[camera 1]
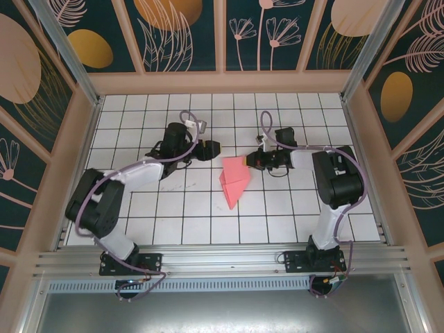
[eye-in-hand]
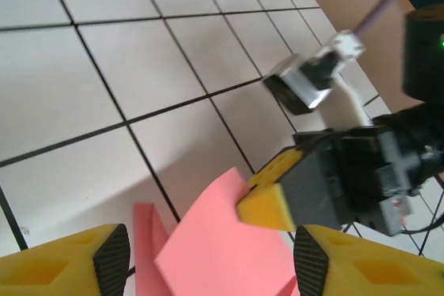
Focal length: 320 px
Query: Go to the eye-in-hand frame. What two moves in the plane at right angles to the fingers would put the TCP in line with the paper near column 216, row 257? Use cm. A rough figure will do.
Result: 0 centimeters to the right and 10 centimeters down, roughly.
